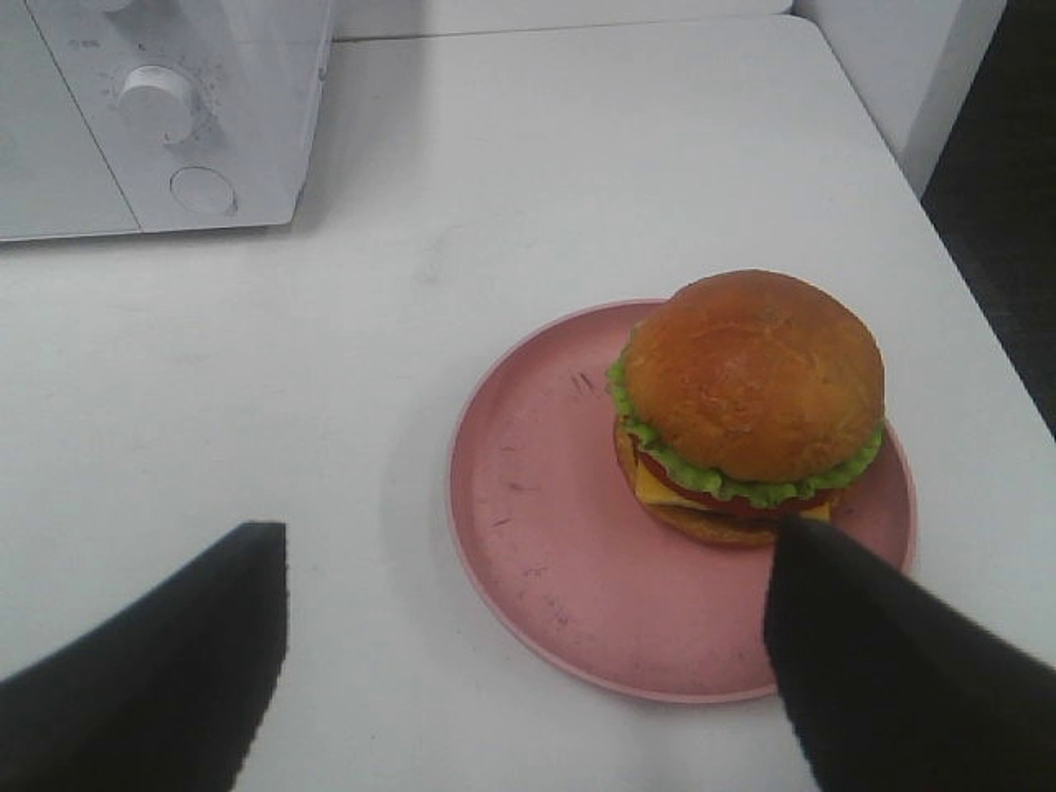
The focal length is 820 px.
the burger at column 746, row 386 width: 11cm
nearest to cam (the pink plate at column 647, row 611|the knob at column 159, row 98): the pink plate
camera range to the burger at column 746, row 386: 32cm
